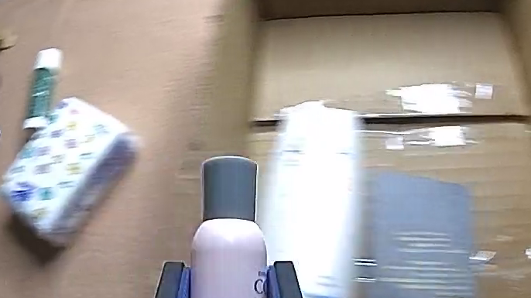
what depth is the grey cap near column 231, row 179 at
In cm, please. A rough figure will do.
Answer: 13 cm
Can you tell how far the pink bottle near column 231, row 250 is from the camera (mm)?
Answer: 117 mm
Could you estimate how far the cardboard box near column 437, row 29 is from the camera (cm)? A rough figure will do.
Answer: 26 cm
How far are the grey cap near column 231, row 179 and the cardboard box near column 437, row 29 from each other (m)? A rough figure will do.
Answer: 0.20 m
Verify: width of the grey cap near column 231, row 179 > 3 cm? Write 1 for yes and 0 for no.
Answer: 0
